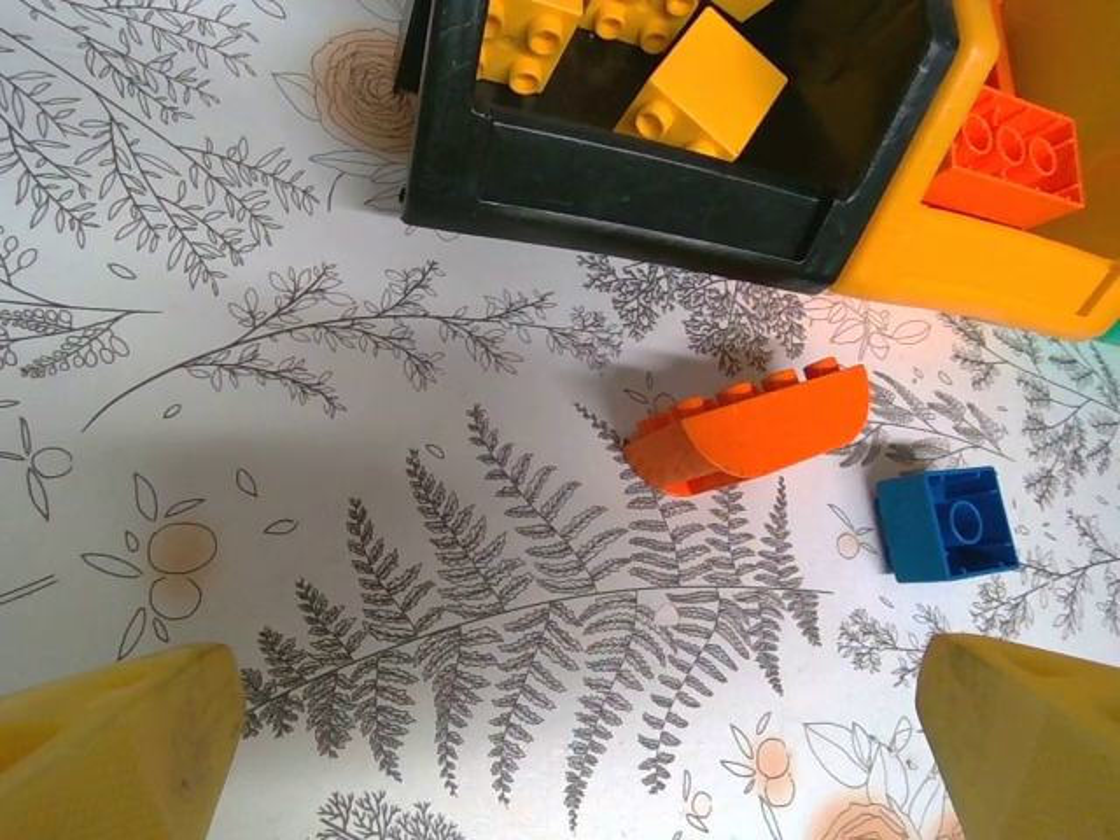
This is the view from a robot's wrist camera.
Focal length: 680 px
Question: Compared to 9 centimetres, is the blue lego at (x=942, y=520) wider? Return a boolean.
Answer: false

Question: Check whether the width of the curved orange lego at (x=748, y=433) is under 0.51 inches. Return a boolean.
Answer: false

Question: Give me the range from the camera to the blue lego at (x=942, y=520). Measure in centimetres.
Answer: ~20 centimetres

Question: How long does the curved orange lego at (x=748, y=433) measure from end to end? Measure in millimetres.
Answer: ~67 millimetres

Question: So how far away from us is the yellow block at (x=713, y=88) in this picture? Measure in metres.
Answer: ~0.19 metres

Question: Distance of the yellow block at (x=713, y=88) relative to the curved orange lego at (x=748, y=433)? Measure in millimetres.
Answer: ~97 millimetres

